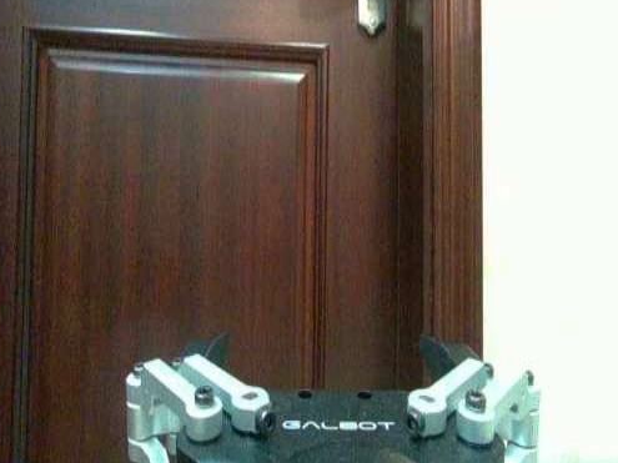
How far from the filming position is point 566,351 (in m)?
0.573

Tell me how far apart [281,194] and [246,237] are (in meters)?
0.074

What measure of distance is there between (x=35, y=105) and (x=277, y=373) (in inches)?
18.27

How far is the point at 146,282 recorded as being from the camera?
602mm

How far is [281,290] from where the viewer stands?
2.063 ft

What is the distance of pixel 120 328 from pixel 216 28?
0.369 metres

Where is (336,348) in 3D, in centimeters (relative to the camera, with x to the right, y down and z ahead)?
(4.3, 13.6, 63.8)

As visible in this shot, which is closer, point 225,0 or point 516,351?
point 516,351

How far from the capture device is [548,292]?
57.2 cm

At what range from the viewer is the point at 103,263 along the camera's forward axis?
593 mm

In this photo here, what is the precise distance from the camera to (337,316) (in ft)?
2.095

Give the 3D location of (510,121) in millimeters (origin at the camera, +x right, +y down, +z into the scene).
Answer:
(285, -117, 570)

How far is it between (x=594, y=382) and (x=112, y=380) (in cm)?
69.0

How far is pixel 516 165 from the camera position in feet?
1.870

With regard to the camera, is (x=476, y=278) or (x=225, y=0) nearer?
(x=476, y=278)

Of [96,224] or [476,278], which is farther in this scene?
[96,224]

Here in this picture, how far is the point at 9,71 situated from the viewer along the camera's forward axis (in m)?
0.572

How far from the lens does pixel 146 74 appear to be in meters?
0.601

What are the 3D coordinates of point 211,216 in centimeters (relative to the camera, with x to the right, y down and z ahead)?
(-14.8, -1.8, 61.5)

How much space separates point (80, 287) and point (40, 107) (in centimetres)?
20.5

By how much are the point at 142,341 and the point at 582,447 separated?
0.634m
